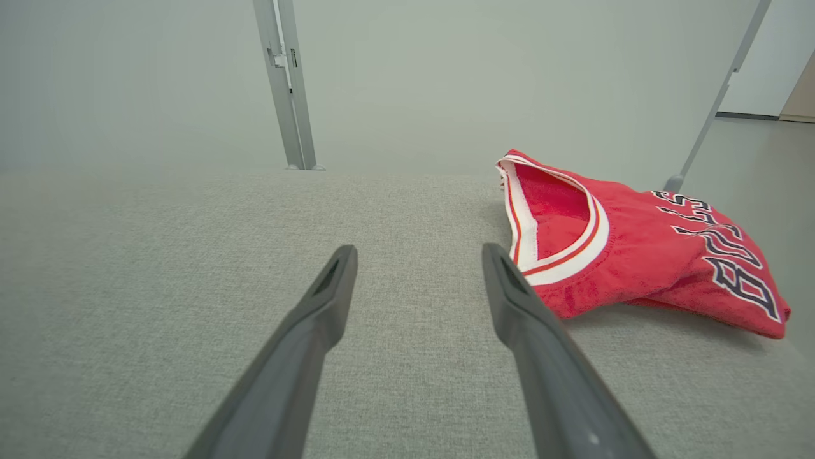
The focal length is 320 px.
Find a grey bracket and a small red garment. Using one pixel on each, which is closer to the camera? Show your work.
Grey bracket: pixel (287, 77), depth ≈ 69.4 cm
Small red garment: pixel (615, 244), depth ≈ 23.2 cm
Compare the depths: 23.2 < 69.4
Closer to the camera: small red garment
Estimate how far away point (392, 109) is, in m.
0.727
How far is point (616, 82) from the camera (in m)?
0.682
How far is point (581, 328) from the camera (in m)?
0.227
